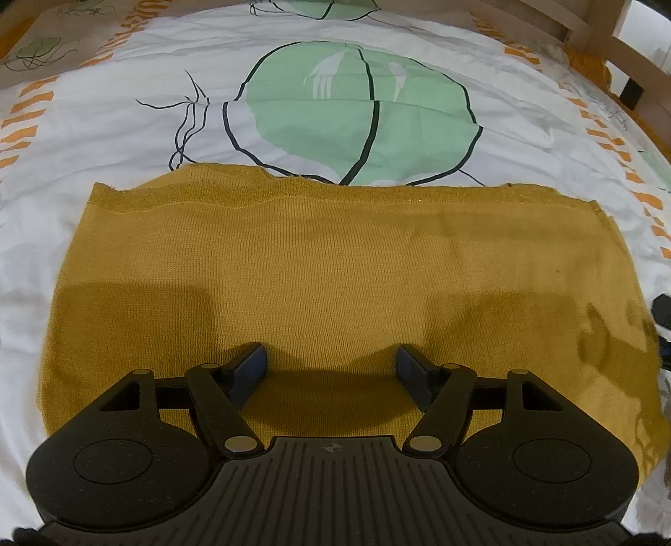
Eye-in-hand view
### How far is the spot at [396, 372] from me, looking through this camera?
Its depth is about 12.6 centimetres.

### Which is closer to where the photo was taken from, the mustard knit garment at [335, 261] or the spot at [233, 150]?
That would be the mustard knit garment at [335, 261].

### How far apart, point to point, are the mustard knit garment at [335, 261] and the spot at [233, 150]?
Roughly 12.7 centimetres in a straight line.

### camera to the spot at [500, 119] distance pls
The camera is 24.3 centimetres from the spot at [500, 119].

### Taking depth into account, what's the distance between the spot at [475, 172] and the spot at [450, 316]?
Close to 13.2 centimetres.

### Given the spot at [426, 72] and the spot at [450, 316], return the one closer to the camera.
That would be the spot at [450, 316].

